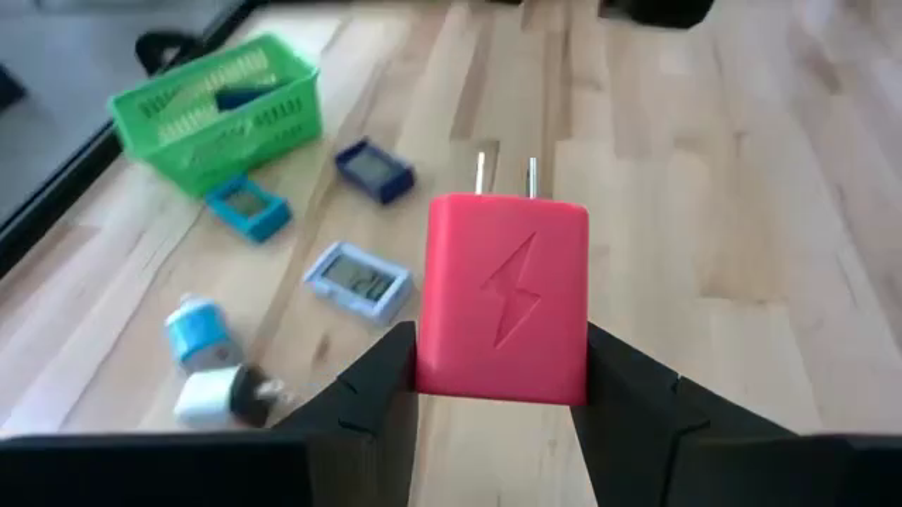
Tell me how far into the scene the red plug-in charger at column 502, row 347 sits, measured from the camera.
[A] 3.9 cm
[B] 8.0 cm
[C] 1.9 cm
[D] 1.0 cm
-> B
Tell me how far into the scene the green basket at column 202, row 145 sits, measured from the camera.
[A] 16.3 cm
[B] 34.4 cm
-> B
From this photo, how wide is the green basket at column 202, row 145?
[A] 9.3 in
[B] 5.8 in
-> B
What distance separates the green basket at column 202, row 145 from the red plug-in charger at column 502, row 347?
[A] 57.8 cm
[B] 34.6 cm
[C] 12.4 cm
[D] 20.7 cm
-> B
